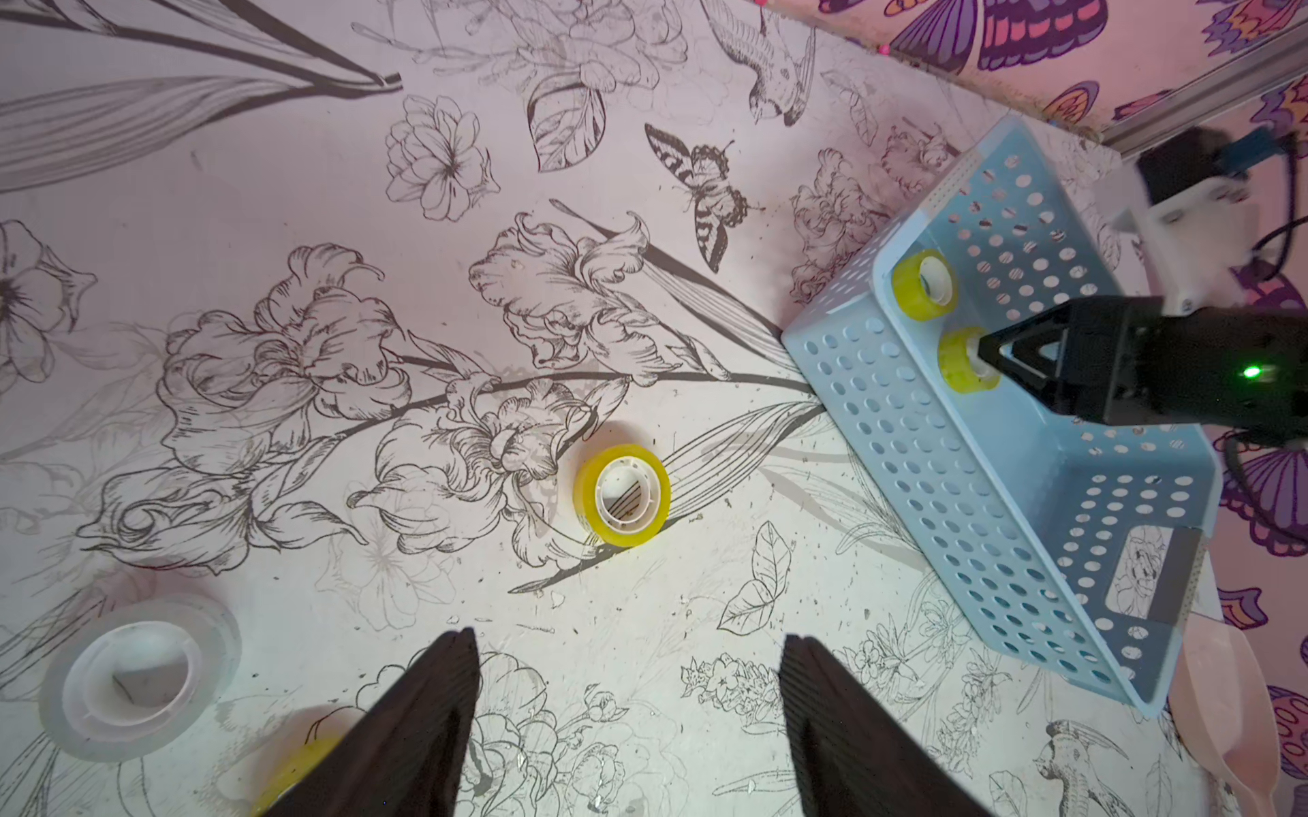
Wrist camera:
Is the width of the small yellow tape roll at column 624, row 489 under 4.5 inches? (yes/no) Yes
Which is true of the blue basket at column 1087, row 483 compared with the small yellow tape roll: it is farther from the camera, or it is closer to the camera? Farther
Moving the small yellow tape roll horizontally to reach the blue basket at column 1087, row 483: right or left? Right
